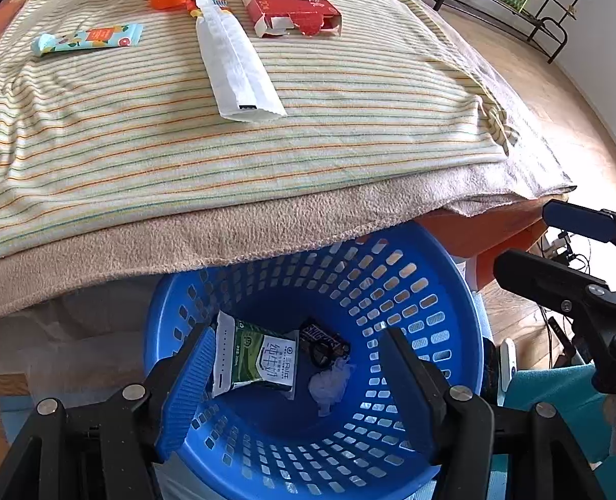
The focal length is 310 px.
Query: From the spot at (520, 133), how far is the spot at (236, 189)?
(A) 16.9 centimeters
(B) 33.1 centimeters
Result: B
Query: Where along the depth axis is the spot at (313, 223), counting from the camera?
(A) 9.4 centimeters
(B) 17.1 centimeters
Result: B
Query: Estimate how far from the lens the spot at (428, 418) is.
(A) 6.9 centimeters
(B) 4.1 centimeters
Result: A
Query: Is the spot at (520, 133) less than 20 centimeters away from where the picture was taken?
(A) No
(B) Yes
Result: A
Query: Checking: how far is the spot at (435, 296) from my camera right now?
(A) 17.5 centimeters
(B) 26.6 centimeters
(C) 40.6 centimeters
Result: B
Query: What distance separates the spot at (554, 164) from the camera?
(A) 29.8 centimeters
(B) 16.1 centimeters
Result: A
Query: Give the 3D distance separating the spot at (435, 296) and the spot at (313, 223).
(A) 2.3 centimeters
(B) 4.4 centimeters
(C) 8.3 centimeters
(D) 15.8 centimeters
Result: D
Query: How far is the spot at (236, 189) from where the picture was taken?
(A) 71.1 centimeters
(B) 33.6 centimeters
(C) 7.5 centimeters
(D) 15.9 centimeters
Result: D
